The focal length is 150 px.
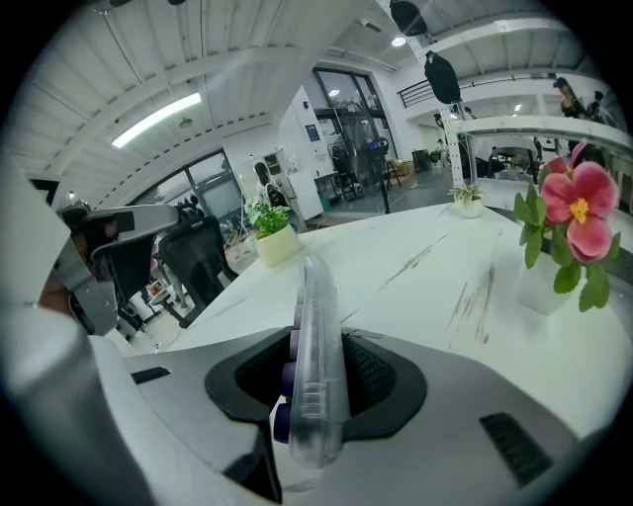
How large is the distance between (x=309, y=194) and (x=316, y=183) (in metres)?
0.420

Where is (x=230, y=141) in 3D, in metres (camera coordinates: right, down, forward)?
(-1.828, -2.402, 2.437)

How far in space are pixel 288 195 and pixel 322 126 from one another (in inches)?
97.40

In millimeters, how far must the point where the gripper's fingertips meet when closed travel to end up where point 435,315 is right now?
136

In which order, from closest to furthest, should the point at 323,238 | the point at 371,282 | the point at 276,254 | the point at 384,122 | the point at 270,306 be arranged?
1. the point at 371,282
2. the point at 270,306
3. the point at 276,254
4. the point at 323,238
5. the point at 384,122

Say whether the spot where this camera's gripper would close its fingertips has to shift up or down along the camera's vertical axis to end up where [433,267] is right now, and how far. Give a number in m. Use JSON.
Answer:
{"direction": "up", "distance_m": 0.036}

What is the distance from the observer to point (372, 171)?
1091 mm

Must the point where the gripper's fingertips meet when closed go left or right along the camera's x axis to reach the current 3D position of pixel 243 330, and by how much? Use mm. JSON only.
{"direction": "left", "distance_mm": 110}

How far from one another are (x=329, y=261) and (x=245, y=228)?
3465 mm

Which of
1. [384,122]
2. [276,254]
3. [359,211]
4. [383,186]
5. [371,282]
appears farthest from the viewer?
[384,122]

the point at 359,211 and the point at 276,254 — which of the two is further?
the point at 359,211

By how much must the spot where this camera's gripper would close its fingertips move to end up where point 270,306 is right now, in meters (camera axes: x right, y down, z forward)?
(-0.074, 0.035, 0.136)

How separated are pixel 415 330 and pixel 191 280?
3.406 ft

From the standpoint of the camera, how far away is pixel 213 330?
8.93 inches

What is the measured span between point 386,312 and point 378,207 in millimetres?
2375

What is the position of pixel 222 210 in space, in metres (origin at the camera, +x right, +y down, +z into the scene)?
(-2.139, -1.023, 2.937)

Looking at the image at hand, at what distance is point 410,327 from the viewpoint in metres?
0.133

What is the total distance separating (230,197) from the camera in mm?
2953

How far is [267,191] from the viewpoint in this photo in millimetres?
2010

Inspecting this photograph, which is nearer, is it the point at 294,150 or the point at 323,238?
the point at 323,238

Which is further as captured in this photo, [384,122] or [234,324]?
[384,122]

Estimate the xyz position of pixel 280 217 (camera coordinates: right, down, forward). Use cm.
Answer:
(-9.8, -9.9, 37.9)

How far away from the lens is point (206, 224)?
83.1 cm

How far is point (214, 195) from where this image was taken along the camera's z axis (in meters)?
2.783

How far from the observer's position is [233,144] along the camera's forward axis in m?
2.485

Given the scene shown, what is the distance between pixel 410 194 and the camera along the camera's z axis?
7.344ft

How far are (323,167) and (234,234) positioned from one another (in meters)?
2.705
